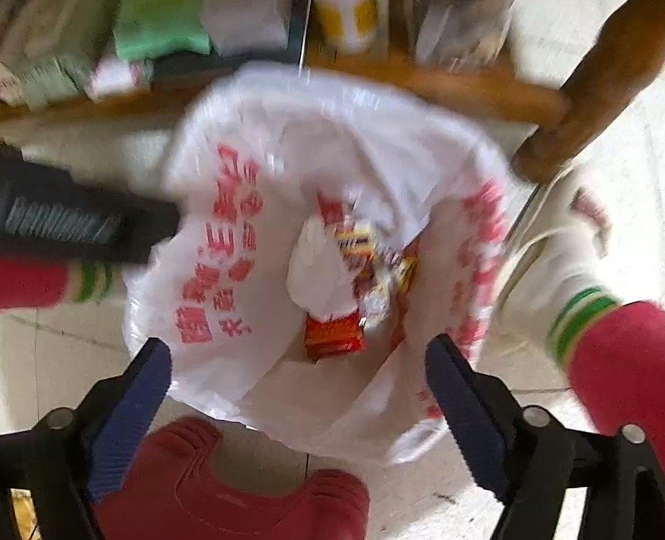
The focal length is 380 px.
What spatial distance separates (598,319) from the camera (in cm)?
24.3

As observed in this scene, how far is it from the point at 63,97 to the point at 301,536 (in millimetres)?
518

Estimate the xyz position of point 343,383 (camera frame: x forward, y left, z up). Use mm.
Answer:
(307, -10, -94)

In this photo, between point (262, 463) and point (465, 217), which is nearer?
point (465, 217)

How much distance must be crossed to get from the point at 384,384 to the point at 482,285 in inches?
4.69

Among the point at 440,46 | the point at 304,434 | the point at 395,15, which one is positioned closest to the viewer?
the point at 304,434

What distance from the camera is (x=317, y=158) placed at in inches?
12.40

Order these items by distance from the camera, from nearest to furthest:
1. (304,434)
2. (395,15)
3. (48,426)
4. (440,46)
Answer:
(48,426)
(304,434)
(440,46)
(395,15)

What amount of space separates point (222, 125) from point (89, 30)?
231mm

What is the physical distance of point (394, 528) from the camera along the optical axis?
414 mm

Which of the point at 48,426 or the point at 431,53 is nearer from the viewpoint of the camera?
the point at 48,426

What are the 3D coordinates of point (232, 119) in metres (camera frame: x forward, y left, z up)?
(0.257, 0.073, 0.110)

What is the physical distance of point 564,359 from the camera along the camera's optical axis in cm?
26.7

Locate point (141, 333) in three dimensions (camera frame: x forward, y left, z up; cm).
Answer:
(24.1, 13.3, -4.6)

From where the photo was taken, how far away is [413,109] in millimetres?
219

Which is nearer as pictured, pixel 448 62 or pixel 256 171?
pixel 448 62

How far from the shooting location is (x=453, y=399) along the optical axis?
0.309ft

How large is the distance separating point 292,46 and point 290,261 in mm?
216

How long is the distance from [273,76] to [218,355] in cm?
20.6

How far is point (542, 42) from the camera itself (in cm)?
44.2

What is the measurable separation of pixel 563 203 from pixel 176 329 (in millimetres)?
397

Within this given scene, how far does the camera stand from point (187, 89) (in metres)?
0.305

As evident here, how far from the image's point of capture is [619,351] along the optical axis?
0.673 ft
